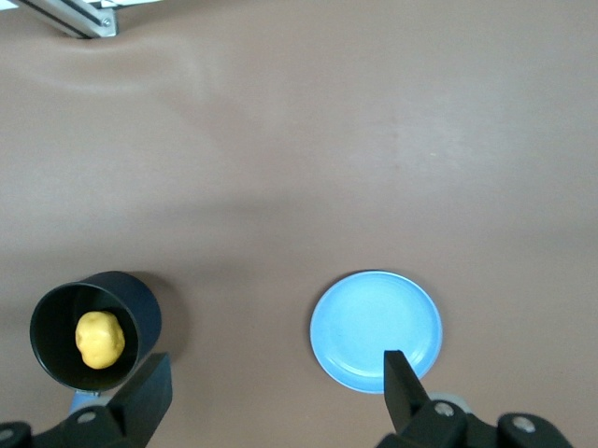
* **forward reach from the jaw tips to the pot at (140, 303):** 37 cm
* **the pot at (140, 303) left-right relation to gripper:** Left
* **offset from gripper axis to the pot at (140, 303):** Left by 23 cm, then down by 10 cm
